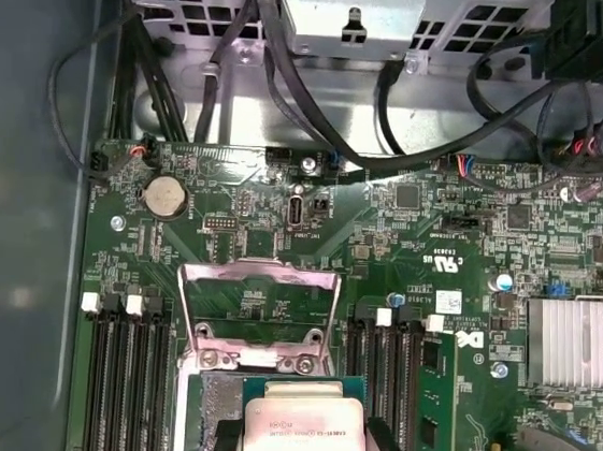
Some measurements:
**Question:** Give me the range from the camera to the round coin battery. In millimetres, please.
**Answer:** 211 mm.

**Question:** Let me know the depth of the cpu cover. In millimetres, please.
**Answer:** Looks like 214 mm.

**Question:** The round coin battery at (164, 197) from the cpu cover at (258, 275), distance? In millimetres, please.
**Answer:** About 60 mm apart.

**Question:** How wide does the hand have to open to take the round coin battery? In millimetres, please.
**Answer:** Somewhere near 23 mm.

